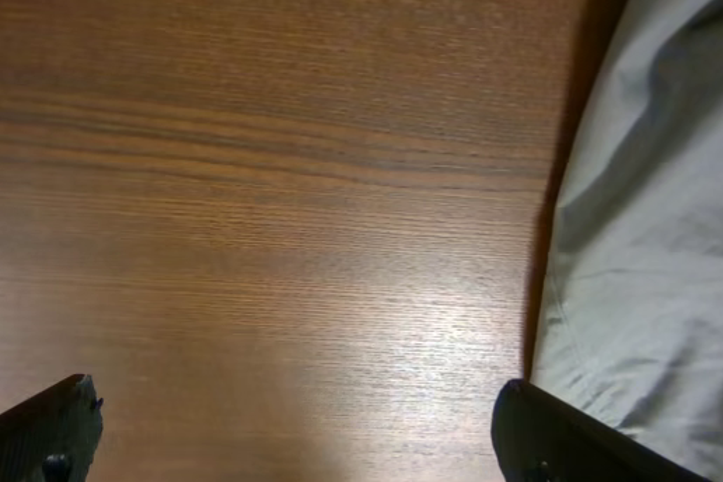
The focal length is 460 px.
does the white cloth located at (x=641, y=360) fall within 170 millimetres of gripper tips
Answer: no
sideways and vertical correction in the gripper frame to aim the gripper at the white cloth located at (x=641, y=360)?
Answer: right 232 millimetres; down 133 millimetres
